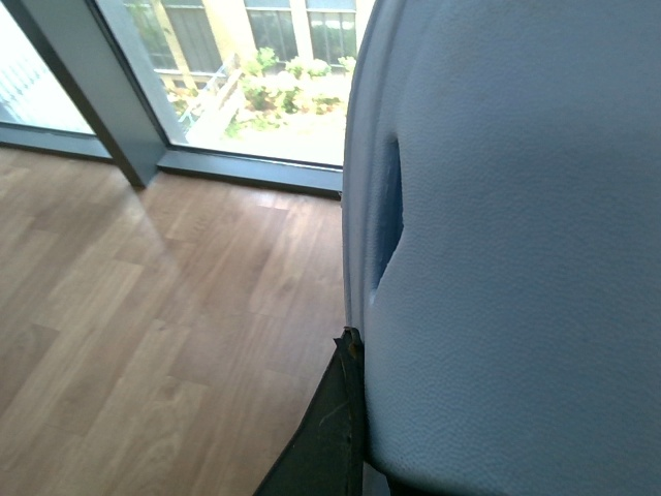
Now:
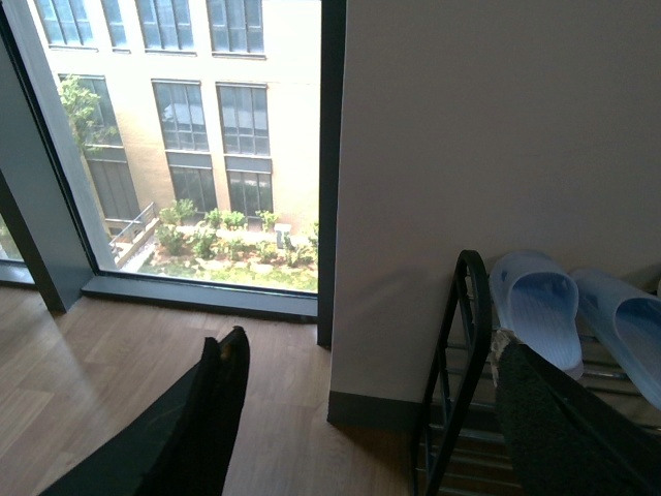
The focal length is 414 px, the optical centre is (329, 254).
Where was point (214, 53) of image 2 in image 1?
out of view
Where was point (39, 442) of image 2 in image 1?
[136, 309]
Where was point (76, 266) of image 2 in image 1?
[148, 140]
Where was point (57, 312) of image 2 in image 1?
[138, 187]
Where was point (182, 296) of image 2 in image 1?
[251, 172]
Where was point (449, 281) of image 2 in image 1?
hidden
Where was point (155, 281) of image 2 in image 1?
[225, 156]
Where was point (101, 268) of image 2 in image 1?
[172, 142]
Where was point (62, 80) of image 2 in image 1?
out of view
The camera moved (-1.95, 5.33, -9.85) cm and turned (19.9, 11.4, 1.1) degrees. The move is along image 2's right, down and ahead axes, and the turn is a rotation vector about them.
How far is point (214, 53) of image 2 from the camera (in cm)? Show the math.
Match in image 1: out of view, so can't triangulate
Estimated depth ≈ 83.3 cm
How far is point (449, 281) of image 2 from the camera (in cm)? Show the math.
Match in image 1: hidden, so can't triangulate
Estimated depth ≈ 64.4 cm
